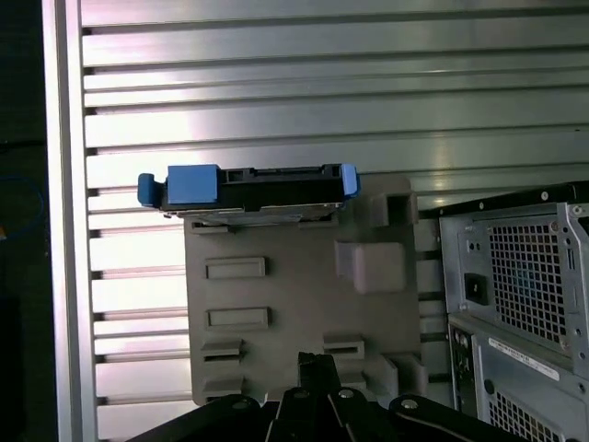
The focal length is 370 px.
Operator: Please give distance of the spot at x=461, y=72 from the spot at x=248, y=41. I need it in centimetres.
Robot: The distance is about 21 cm.
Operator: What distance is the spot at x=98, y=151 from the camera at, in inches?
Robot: The camera is 14 in from the spot at x=98, y=151.
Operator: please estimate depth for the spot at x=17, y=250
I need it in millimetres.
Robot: Depth: 1101 mm.
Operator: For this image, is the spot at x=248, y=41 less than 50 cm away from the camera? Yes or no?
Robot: yes
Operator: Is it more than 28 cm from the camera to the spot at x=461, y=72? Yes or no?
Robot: yes
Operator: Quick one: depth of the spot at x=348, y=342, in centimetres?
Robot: Roughly 32 cm from the viewpoint.
